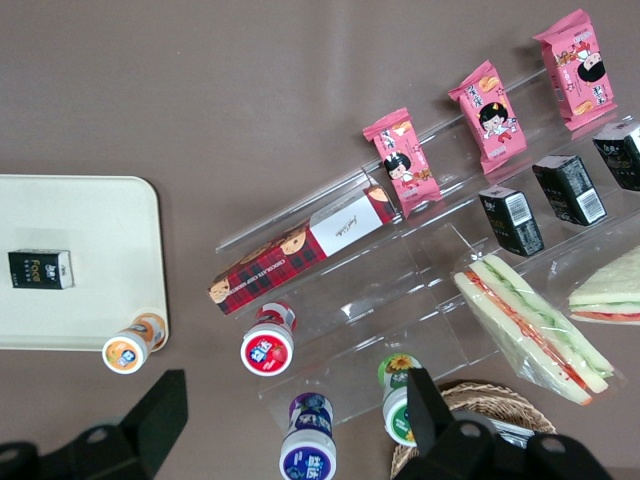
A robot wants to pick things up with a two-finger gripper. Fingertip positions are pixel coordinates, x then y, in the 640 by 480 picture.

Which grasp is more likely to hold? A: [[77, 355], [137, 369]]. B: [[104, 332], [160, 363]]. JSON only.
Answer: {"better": "B", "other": "slips"}

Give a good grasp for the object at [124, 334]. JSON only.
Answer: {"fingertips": [[113, 326], [154, 362]]}

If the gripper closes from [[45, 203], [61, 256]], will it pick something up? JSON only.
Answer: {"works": false, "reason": "finger_hits_object"}

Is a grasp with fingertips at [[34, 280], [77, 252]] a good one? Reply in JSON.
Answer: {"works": false, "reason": "finger_hits_object"}

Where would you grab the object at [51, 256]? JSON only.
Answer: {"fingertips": [[43, 241], [50, 290]]}

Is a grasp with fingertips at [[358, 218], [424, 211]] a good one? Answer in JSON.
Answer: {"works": false, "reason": "slips"}

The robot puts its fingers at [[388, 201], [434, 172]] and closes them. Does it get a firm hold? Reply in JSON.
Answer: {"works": false, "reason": "blocked"}

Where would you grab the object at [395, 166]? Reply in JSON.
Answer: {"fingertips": [[363, 150], [424, 147]]}

